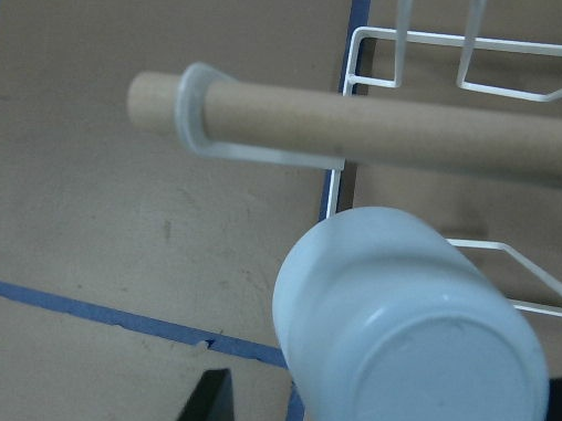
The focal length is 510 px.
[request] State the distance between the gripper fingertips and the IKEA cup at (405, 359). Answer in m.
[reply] 0.05 meters
